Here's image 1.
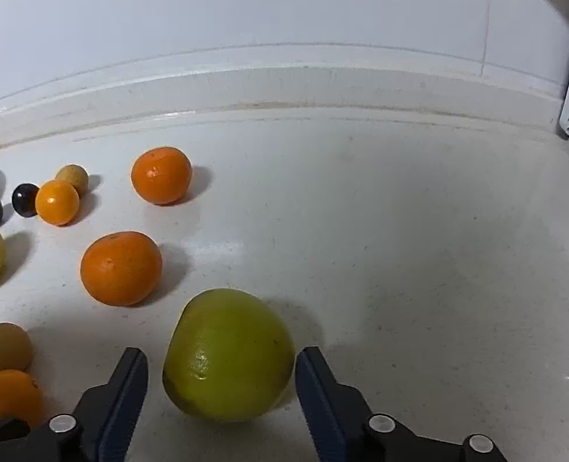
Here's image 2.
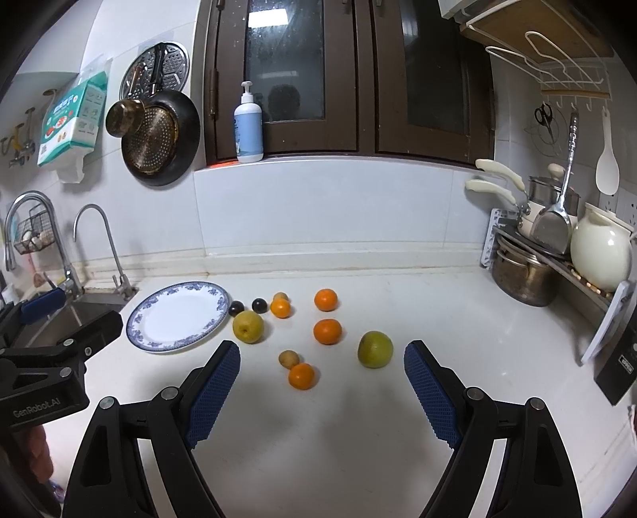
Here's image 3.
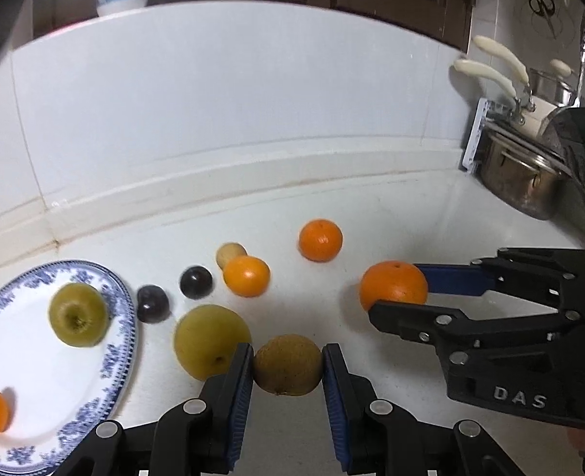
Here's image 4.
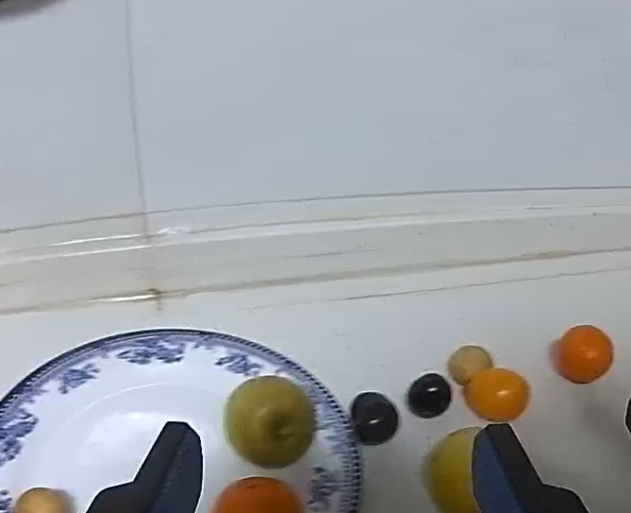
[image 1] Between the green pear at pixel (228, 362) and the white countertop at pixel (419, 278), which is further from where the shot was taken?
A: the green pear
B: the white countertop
B: the white countertop
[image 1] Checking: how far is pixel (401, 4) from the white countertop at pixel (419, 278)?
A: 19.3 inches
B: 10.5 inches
B: 10.5 inches
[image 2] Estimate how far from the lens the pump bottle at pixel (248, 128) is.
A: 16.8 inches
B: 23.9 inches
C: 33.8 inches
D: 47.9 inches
A: 16.8 inches
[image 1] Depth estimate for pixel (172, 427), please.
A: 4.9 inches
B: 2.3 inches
A: 4.9 inches
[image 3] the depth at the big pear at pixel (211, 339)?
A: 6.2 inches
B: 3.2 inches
A: 6.2 inches
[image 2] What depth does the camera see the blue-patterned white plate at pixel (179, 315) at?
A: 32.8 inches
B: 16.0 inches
B: 16.0 inches
